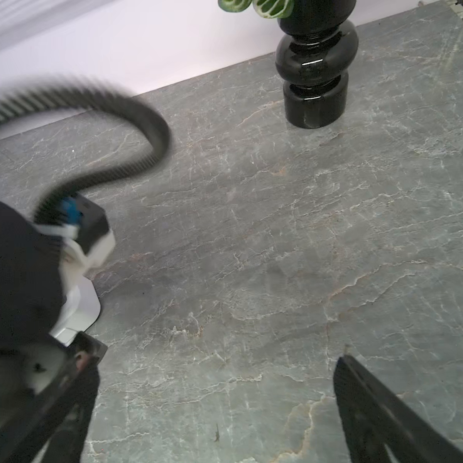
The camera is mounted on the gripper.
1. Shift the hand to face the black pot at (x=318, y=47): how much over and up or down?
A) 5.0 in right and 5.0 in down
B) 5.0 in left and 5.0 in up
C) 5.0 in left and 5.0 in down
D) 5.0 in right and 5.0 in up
D
